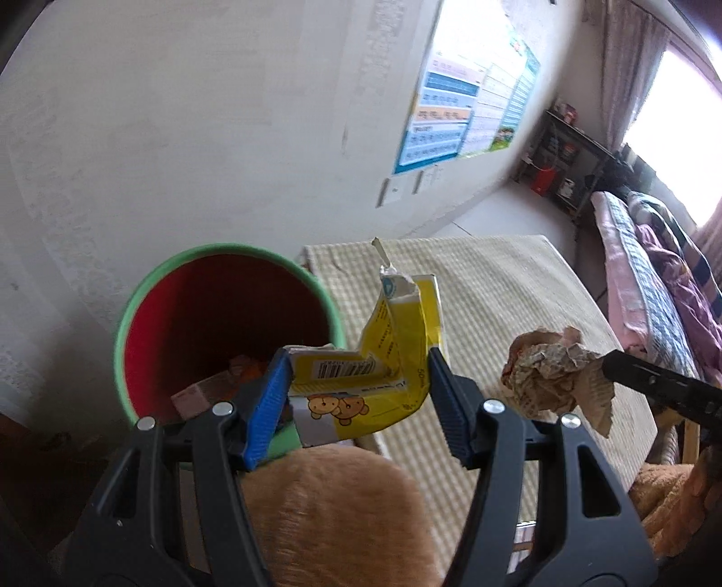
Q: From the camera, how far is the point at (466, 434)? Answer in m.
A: approximately 0.070 meters
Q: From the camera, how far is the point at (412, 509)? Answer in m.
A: approximately 0.130 meters
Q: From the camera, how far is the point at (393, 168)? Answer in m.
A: approximately 0.653 meters
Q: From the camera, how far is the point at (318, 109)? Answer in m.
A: approximately 0.379 meters
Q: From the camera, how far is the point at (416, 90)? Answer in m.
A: approximately 0.500 meters
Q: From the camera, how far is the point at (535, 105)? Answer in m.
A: approximately 1.271 meters
